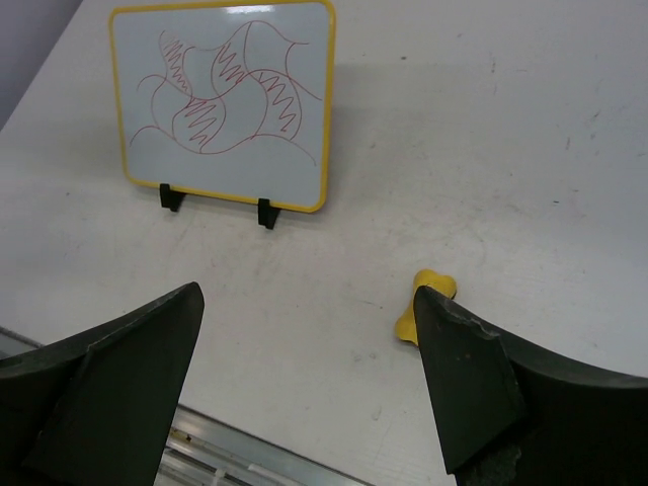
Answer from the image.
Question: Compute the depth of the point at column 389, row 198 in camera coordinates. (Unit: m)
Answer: It's roughly 0.444 meters from the lens.

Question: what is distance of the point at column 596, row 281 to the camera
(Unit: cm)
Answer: Maybe 35.3 centimeters.

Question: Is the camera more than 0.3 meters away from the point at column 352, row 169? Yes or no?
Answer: yes

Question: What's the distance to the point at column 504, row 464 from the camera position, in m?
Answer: It's about 0.077 meters away.

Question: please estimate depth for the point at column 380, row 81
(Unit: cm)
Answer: Depth: 51.0 centimeters.

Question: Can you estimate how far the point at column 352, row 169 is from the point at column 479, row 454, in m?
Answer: Just about 0.409 meters.

